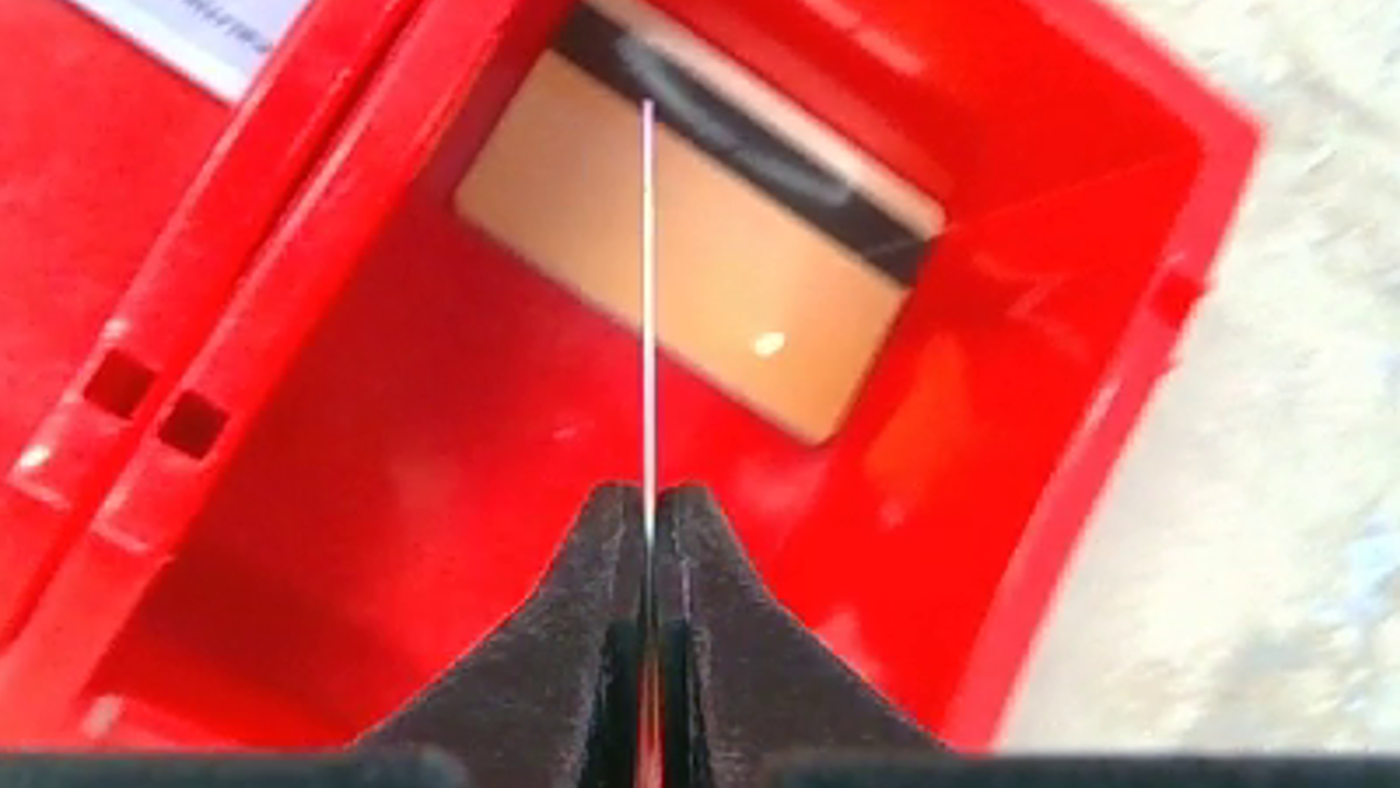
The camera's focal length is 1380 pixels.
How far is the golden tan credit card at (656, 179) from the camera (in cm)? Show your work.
Actual size ≈ 8.5 cm
Opposite edges: (518, 89), (888, 330)
Size in pixels = √((888 - 518)² + (330 - 89)²) = 442 px
Depth = focal length · actual size / size in pixels = 1380 · 8.5 / 442 = 26.5 cm
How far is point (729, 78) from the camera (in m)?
0.263
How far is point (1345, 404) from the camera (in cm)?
31.4
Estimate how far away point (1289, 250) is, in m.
0.312
